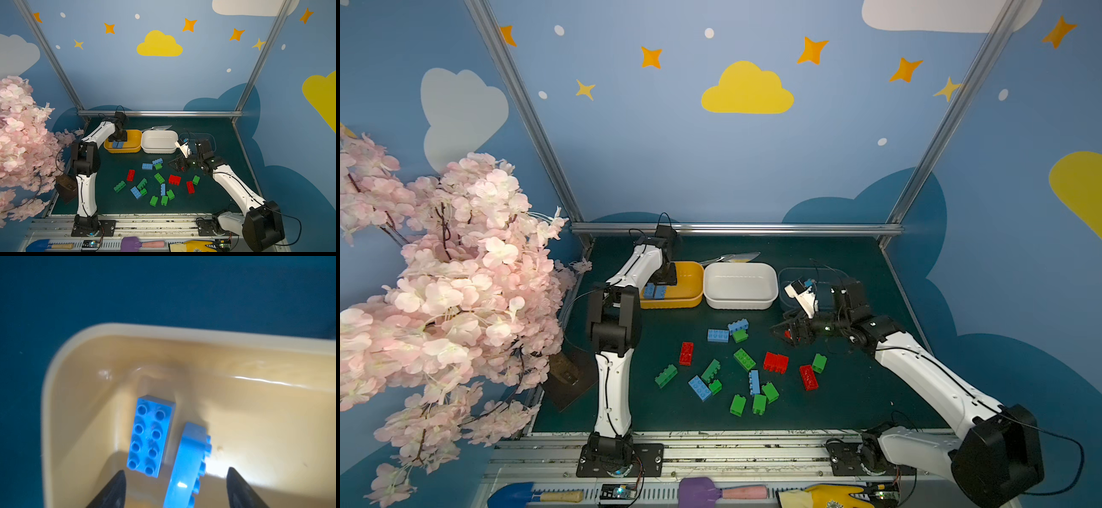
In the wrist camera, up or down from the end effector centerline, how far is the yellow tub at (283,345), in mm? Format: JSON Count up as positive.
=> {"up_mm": 76}
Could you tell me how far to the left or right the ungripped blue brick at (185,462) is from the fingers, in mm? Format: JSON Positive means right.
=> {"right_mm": 9}
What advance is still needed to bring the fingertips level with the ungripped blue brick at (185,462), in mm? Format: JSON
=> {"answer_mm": 12}
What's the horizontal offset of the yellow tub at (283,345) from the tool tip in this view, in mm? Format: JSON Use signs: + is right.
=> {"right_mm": 50}
